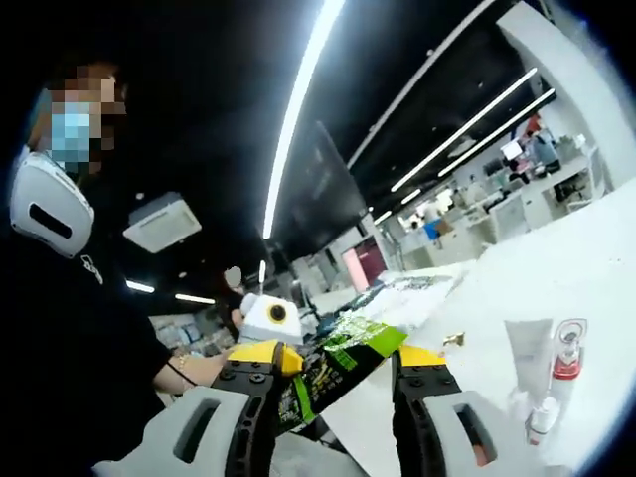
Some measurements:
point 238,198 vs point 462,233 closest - point 462,233
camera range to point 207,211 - 2.87m
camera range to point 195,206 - 2.60m
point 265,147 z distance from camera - 2.39m
